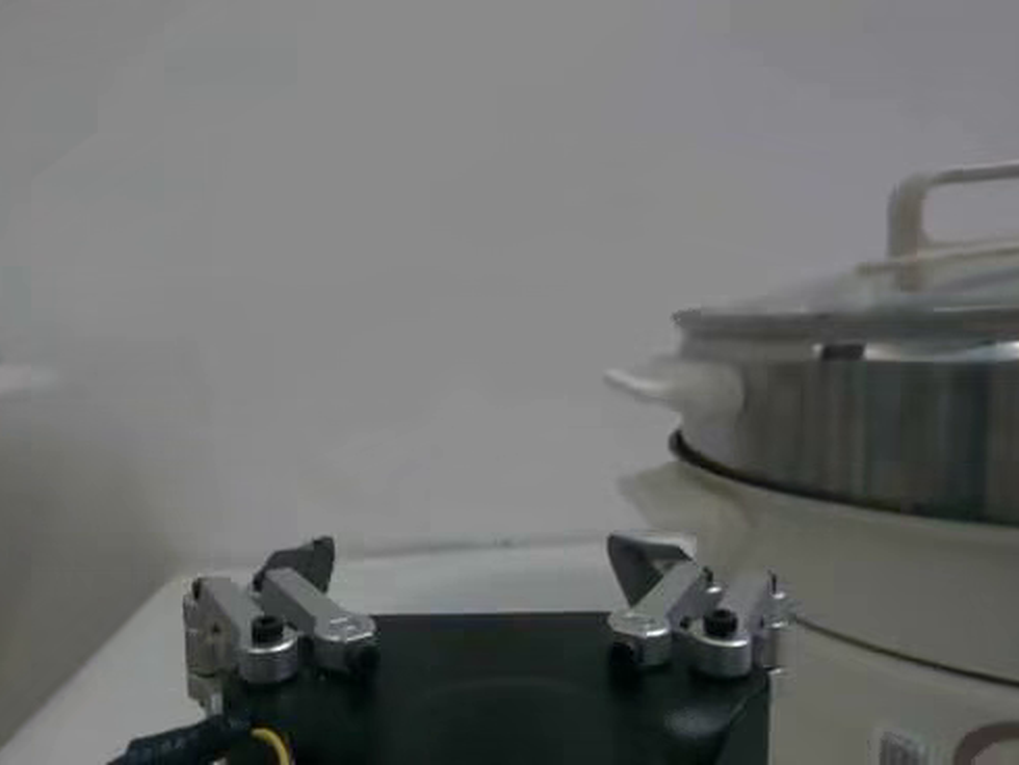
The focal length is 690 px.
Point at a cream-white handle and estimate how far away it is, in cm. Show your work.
Pixel: (691, 385)
Endpoints: (605, 375), (743, 396)
Apparent size = sqrt((743 - 605)^2 + (396 - 375)^2) = 140 px
True size ≈ 6.4 cm
Distance = focal length * true size / apparent size = 690 * 6.4 / 140 = 31.5 cm
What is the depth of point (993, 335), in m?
0.217
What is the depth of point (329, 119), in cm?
62.2
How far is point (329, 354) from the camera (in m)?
0.645
